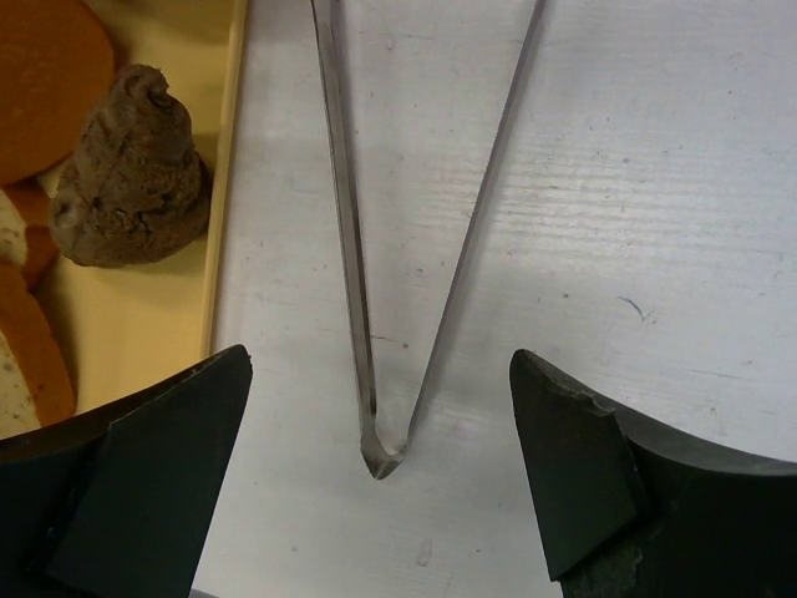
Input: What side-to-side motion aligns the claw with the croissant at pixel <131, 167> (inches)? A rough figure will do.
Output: left 4 inches
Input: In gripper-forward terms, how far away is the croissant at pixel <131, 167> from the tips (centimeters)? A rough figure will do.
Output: 7 centimeters
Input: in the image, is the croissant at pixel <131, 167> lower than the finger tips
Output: no
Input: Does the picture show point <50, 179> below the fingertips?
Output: no
